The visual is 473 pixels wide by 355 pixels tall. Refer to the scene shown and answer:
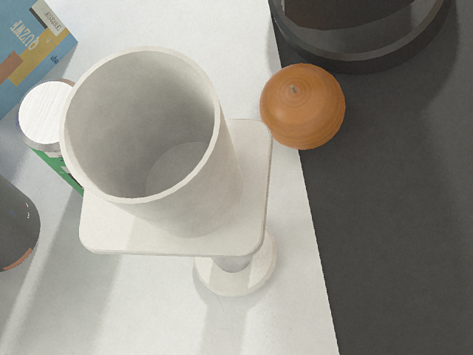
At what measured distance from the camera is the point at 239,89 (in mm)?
1082

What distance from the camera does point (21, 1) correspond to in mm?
1036

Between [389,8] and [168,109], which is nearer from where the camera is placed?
[168,109]

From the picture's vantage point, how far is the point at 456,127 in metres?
1.034

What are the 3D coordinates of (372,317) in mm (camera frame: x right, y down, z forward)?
(96, 98, 1004)

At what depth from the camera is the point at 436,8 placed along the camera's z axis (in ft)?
3.385

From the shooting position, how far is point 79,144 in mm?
802

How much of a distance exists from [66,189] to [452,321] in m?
0.309

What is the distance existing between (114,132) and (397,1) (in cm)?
25.2

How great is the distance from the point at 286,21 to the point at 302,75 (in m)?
0.060

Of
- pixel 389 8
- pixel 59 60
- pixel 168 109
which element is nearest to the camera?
pixel 168 109

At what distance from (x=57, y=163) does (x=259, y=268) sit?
0.540 ft

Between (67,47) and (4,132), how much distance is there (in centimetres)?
8.2

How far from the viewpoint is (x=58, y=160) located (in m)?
0.973

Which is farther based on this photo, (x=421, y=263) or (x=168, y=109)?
(x=421, y=263)

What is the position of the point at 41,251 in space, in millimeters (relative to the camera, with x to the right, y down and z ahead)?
(-147, 56, 1077)

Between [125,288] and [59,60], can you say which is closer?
[125,288]

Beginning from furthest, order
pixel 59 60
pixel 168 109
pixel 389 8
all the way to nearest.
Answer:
pixel 59 60, pixel 389 8, pixel 168 109

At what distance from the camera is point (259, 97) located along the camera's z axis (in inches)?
42.36

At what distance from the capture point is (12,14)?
1.039 meters

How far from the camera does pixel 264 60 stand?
108.5 centimetres

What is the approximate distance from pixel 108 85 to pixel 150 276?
0.271 metres

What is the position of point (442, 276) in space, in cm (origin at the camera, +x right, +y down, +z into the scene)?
(14.4, 6.9, 100.2)
